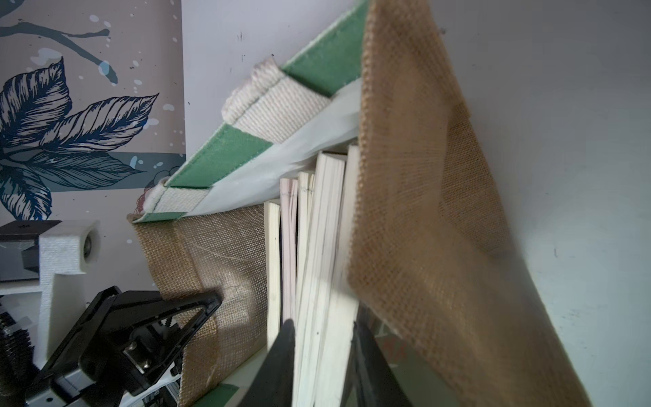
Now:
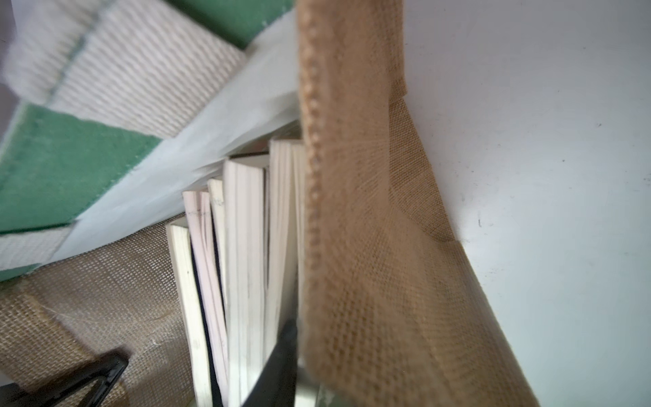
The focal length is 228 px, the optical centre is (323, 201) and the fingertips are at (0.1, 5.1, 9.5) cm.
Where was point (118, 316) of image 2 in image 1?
[220, 260]
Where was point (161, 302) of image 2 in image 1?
[245, 260]
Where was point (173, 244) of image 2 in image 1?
[268, 215]
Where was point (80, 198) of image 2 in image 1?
[221, 172]
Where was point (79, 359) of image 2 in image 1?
[193, 286]
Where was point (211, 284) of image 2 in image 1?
[290, 250]
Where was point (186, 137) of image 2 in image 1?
[287, 143]
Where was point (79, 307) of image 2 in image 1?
[198, 245]
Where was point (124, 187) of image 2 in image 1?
[243, 169]
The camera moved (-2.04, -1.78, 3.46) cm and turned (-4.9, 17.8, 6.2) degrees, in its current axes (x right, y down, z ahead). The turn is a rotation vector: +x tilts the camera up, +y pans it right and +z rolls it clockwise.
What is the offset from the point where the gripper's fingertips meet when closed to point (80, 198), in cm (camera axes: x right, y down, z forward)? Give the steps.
Same point in image 1: (221, 172)
Lens distortion: small, but non-square pixels can throw off triangulation
Depth ≈ 8.4 cm
Right of the camera = (x - centre x) × depth / focal length = (80 - 323) × 8.4 / 228 = -9.0 cm
Down from the camera = (y - centre y) × depth / focal length = (198 - 201) × 8.4 / 228 = -0.1 cm
From the fingertips = (right, down, depth) - fingertips = (-9.0, -0.1, 8.4) - (0.1, 5.1, 9.5) = (-9.1, -5.2, -1.1) cm
Between the fingers? no
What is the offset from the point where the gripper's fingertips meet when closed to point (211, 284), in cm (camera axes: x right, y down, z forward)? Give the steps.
Same point in image 1: (290, 250)
Lens distortion: small
Without the rotation = (290, 250) rotated by (4.9, -17.8, -6.2) degrees = (218, 241)
Parallax in y = 241 - 284 = -43 px
Pixels from centre = 241 - 201 = 40 px
Depth = (focal length × move down - pixels from centre × move ahead) / parallax = (228 × (-1.78) - 40 × 3.46) / (-43) = (-405.84 - 138.4) / (-43) = -544.24 / (-43) = 12.7 cm
Right of the camera ≈ -6.2 cm
Down from the camera ≈ 4.3 cm
From the fingertips = (right, down, depth) - fingertips = (-6.2, 4.3, 12.7) - (0.1, 5.1, 9.5) = (-6.3, -0.8, 3.2) cm
Between the fingers? no
